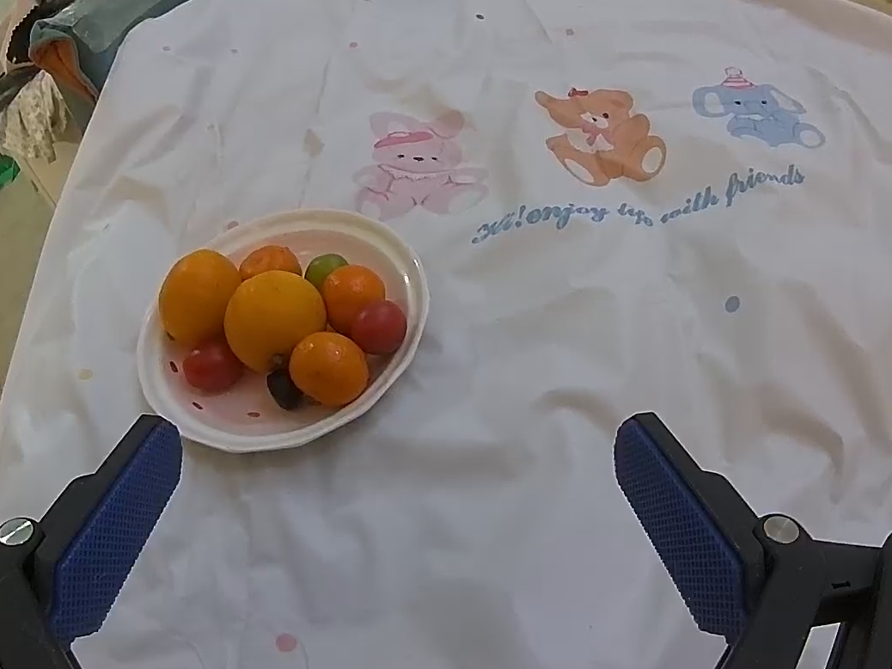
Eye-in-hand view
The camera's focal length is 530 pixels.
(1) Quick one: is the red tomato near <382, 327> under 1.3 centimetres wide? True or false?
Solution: false
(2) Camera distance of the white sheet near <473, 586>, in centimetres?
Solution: 20.3 centimetres
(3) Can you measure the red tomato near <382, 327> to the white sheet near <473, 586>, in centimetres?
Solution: 15.0 centimetres
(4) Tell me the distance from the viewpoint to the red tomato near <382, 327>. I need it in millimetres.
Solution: 298 millimetres
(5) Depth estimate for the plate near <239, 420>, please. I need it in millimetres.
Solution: 303 millimetres
